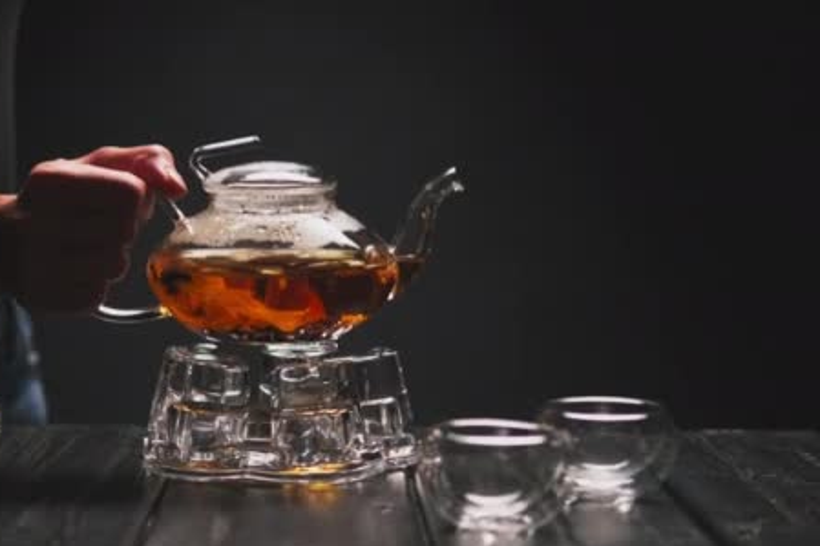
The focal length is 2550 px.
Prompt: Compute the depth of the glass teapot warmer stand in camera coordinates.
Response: ~1.32 m.

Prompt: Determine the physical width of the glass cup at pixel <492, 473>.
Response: ~0.07 m.

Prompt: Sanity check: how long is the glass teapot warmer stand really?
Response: ~0.13 m.

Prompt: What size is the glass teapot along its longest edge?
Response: ~0.18 m.

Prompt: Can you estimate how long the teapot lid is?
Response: ~0.07 m.

